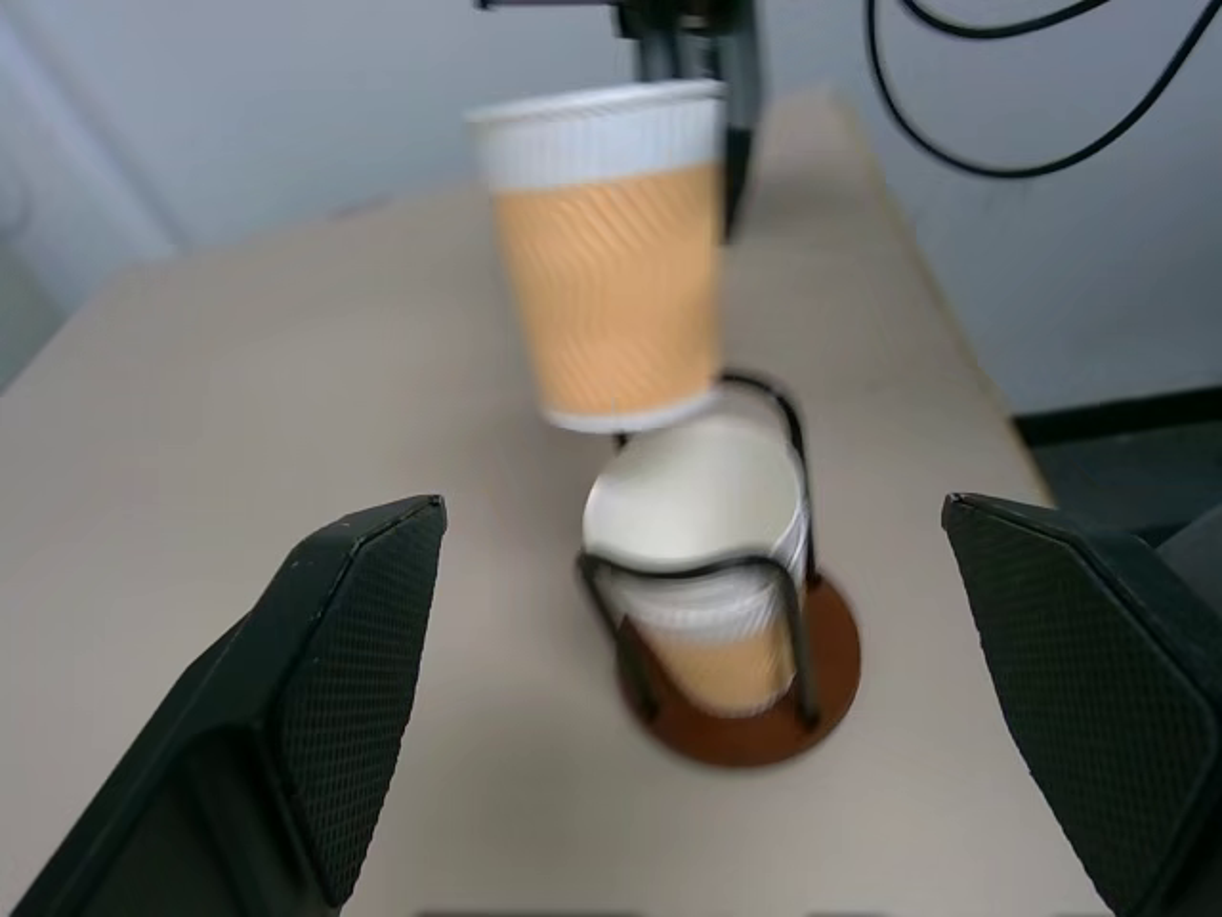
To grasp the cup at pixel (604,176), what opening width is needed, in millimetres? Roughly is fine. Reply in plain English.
Maybe 62 mm.
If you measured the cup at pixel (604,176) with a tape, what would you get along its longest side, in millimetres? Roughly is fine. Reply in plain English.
Best guess, 93 mm.
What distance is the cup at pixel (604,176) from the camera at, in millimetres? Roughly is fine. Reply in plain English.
That's 195 mm.
